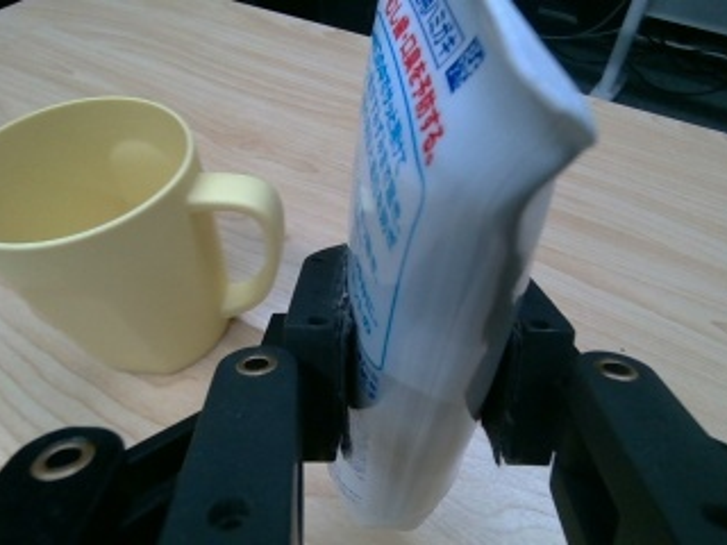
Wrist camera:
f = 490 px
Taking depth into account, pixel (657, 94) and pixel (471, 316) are 1807 millimeters apart.
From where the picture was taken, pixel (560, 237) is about 283 millimeters away.
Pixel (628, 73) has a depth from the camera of 1600 millimeters.
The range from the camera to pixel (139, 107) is 205 millimeters.
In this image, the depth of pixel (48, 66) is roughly 428 millimeters.
